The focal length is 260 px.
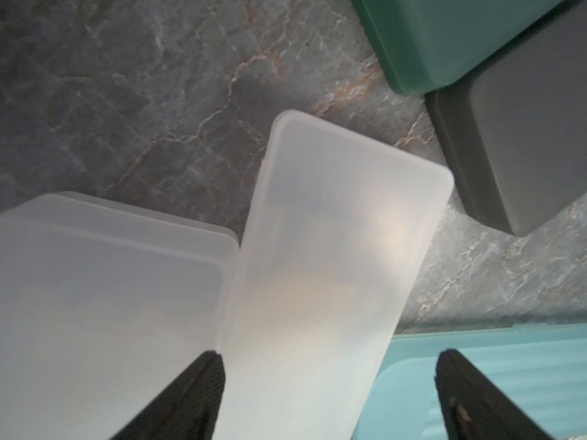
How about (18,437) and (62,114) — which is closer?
(62,114)

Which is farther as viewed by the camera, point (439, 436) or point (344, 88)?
point (439, 436)

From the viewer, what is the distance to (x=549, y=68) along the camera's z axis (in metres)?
0.079

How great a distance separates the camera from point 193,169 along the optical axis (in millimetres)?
107

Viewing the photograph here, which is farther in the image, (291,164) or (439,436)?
(439,436)

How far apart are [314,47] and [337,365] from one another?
122 millimetres

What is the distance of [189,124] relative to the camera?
10.2cm

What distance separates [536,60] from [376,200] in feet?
0.227

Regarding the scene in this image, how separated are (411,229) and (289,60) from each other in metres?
0.076

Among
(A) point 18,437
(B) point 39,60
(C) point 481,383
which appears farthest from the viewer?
(A) point 18,437

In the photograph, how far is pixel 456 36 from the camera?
0.074m

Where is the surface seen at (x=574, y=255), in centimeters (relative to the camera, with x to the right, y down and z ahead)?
(16.9, 2.0, 13.8)

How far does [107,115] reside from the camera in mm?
100

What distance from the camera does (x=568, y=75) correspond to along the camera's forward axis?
0.080 m

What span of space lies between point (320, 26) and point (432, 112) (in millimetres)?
55

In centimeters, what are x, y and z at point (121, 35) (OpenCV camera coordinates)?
(-5.6, -5.7, 9.3)

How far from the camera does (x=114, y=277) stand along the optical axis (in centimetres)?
11.7

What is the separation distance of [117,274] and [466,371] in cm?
13.3

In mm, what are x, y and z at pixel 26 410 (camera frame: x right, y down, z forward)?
(-116, 78, 132)

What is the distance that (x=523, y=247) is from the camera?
0.132m

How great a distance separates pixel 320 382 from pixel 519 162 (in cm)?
11.7

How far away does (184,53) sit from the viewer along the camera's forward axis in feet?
0.313

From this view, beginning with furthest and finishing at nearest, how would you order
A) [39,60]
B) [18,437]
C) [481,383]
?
[18,437], [39,60], [481,383]
